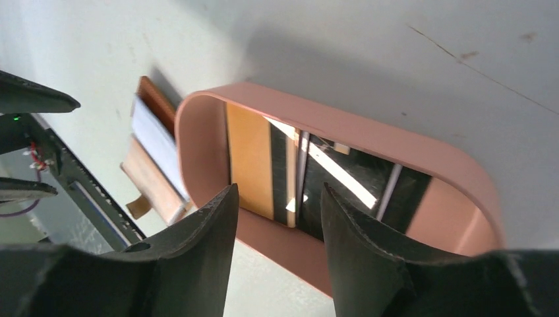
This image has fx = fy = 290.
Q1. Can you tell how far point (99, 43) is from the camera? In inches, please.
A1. ~11.2 inches.

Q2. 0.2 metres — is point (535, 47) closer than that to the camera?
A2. Yep.

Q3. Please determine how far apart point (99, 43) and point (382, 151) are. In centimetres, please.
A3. ~30.5 centimetres.

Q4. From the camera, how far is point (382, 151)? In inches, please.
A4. ~4.6 inches.

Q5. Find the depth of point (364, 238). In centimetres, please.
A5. ~8.1 centimetres.

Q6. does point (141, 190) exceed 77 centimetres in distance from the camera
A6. Nope.

